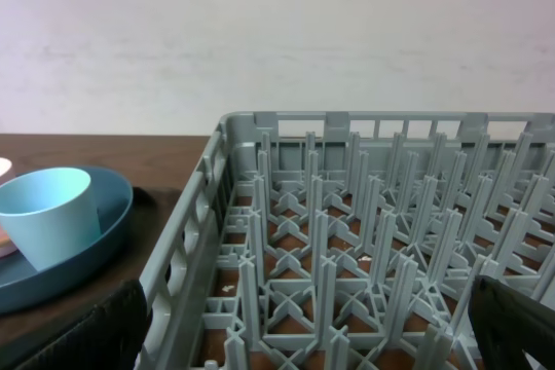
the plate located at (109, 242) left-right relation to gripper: left
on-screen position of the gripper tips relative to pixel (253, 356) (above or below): above
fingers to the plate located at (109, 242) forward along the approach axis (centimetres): 18.2
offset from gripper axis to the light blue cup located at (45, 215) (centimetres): 20.2 left, then 6.0 down
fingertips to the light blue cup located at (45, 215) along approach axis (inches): 6.0
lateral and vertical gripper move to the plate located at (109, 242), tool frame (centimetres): 17.7 left, then 10.4 down
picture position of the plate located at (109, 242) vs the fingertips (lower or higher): higher
